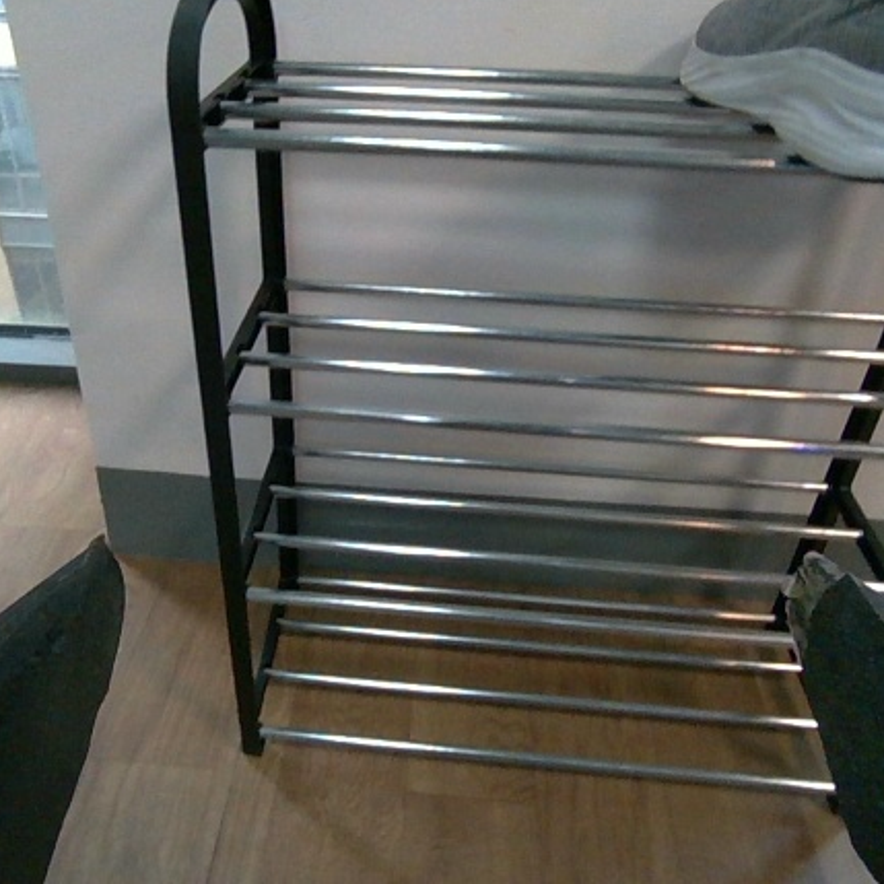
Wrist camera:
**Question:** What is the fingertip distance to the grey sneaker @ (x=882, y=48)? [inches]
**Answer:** 12.5 inches

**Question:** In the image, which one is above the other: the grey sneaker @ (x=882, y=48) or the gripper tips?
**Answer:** the grey sneaker @ (x=882, y=48)

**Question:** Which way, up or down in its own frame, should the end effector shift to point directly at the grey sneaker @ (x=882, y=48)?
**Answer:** up

